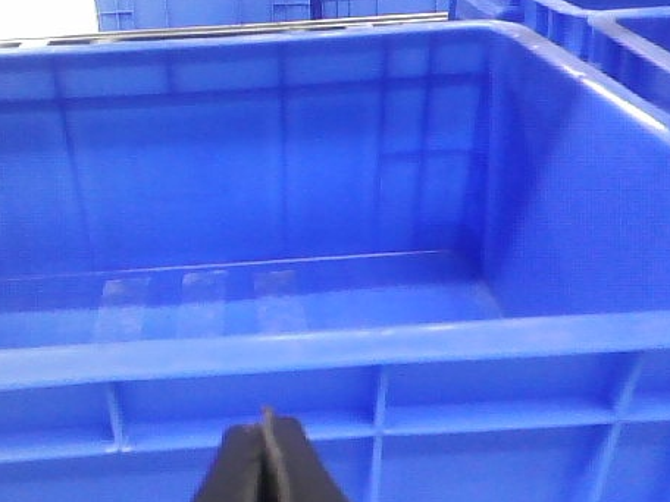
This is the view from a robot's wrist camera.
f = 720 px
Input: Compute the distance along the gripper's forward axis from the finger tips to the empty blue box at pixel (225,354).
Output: Projected onto the approach axis, the distance from the fingertips to the empty blue box at pixel (225,354) comes to 52 mm.
